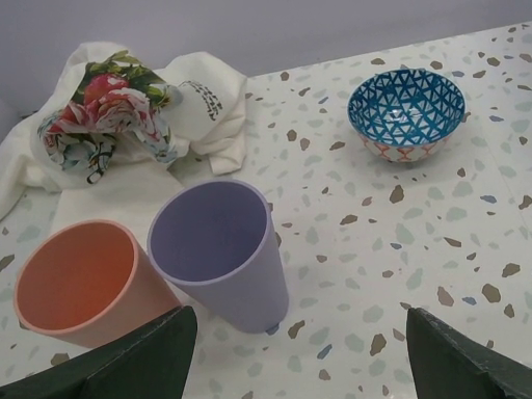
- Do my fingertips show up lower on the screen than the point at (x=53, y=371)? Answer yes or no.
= no
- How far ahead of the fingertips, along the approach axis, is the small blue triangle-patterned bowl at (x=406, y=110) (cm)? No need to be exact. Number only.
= 35
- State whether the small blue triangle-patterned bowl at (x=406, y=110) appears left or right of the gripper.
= right
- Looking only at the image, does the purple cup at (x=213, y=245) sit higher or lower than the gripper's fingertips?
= higher
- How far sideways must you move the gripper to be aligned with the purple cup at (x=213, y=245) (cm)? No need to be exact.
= left: 8
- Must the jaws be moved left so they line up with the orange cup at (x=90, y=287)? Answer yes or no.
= yes
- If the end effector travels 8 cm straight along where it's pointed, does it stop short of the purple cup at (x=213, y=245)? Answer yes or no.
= yes
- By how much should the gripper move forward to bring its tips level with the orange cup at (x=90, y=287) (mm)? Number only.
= 116
